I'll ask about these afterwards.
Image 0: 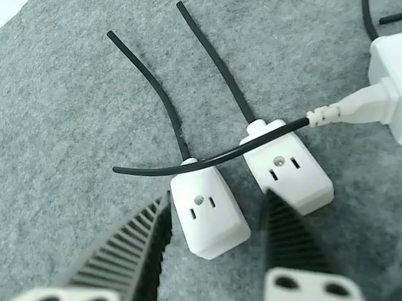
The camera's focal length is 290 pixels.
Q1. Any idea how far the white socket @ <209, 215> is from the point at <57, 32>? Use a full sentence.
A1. The distance of the white socket @ <209, 215> from the point at <57, 32> is about 11.2 inches.

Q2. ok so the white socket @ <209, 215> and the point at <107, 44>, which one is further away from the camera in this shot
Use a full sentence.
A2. Looking at the white socket @ <209, 215> and the point at <107, 44>, the one further back is the point at <107, 44>.

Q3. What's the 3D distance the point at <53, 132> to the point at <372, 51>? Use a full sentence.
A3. The straight-line distance between the point at <53, 132> and the point at <372, 51> is 9.8 inches.

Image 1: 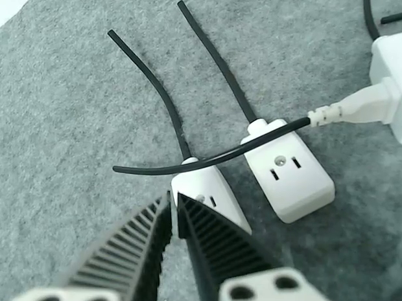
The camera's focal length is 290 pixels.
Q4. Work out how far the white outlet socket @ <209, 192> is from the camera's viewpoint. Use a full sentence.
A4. Along the camera's viewing axis, the white outlet socket @ <209, 192> is 6.1 inches out.

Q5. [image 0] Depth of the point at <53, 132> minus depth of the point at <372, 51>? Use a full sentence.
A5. Along the depth axis, the point at <53, 132> lies beyond the point at <372, 51> by 4.5 inches.

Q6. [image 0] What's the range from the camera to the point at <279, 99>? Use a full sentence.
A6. The depth of the point at <279, 99> is 7.2 inches.

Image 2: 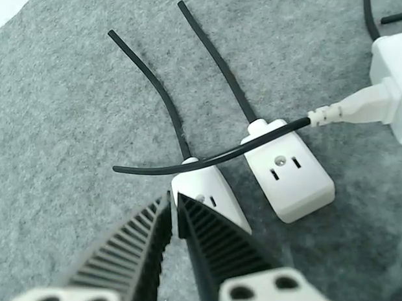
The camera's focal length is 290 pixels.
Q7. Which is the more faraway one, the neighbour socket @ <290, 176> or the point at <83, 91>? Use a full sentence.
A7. Of the neighbour socket @ <290, 176> and the point at <83, 91>, the more remote from the camera is the point at <83, 91>.

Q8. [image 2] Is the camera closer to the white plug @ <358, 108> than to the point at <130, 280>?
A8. no

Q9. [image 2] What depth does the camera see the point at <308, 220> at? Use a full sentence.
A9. The camera sees the point at <308, 220> at a depth of 5.9 inches.

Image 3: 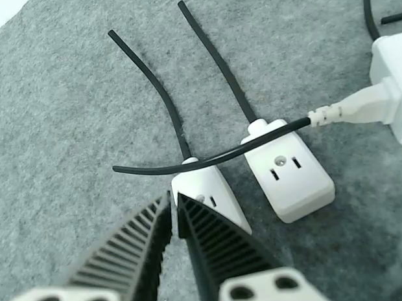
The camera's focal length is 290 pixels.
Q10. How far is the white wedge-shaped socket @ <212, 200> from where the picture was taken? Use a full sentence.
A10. The white wedge-shaped socket @ <212, 200> is at a depth of 6.0 inches.

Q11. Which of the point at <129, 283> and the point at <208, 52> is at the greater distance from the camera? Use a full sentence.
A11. Of the point at <129, 283> and the point at <208, 52>, the one farther from the camera is the point at <208, 52>.

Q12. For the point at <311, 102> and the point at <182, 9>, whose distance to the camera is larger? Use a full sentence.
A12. Of the point at <311, 102> and the point at <182, 9>, the more remote from the camera is the point at <182, 9>.

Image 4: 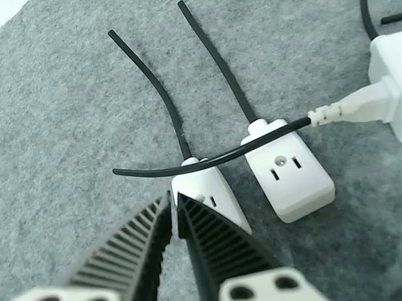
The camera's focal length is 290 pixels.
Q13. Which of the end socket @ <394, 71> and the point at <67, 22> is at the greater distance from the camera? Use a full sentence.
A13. When the end socket @ <394, 71> and the point at <67, 22> are compared by camera distance, the farther is the point at <67, 22>.

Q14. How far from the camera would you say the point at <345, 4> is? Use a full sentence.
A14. The depth at the point at <345, 4> is 7.4 inches.

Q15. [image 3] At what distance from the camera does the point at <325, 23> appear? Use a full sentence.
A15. Measured from the camera, the point at <325, 23> is 7.4 inches away.

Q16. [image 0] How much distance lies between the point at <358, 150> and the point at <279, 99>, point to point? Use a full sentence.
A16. The vector from the point at <358, 150> to the point at <279, 99> has a length of 2.1 inches.

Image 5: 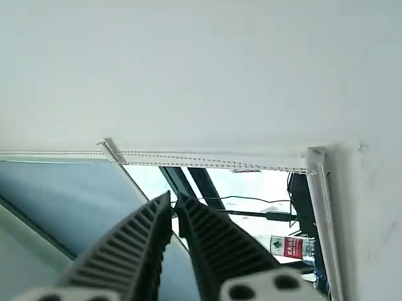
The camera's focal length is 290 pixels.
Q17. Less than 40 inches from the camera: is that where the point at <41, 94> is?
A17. yes

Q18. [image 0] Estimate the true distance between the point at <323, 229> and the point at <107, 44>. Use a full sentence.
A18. The estimated distance from the point at <107, 44> to the point at <323, 229> is 9.5 inches.

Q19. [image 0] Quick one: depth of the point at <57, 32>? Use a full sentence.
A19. The point at <57, 32> appears at a camera distance of 12.6 inches.

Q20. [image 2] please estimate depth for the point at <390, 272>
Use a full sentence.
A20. The depth at the point at <390, 272> is 5.1 inches.

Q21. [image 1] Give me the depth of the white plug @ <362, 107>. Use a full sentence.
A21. Measured from the camera, the white plug @ <362, 107> is 5.4 inches away.

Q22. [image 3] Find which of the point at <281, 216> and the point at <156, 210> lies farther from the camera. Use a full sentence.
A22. Of the point at <281, 216> and the point at <156, 210>, the more remote from the camera is the point at <281, 216>.

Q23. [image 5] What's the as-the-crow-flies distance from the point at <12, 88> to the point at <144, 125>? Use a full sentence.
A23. The 3D distance between the point at <12, 88> and the point at <144, 125> comes to 15.7 inches.

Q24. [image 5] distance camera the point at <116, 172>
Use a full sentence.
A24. The distance between the lens and the point at <116, 172> is 46.9 inches.

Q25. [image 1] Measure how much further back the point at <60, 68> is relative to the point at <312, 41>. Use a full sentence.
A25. Measured from the camera, the point at <60, 68> sits behind the point at <312, 41> by 4.1 inches.

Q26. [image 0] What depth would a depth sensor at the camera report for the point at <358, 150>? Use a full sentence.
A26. The depth at the point at <358, 150> is 6.0 inches.

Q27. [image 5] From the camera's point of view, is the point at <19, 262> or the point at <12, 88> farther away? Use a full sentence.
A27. Given the point at <12, 88> and the point at <19, 262>, the farther one from the lens is the point at <19, 262>.

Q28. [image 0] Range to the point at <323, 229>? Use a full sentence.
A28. The image puts the point at <323, 229> at a depth of 5.8 inches.

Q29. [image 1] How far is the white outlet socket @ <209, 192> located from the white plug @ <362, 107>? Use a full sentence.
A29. The distance from the white outlet socket @ <209, 192> to the white plug @ <362, 107> is 3.3 inches.

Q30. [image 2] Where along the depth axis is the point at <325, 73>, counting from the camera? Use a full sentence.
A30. The camera is separated from the point at <325, 73> by 6.9 inches.

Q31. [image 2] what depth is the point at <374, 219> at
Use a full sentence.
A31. Relative to the camera, the point at <374, 219> sits at a depth of 5.5 inches.

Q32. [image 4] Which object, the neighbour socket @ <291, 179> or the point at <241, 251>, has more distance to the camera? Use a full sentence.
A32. Between the neighbour socket @ <291, 179> and the point at <241, 251>, the object deeper in the scene is the neighbour socket @ <291, 179>.

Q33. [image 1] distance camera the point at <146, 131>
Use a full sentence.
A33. Measured from the camera, the point at <146, 131> is 8.5 inches away.

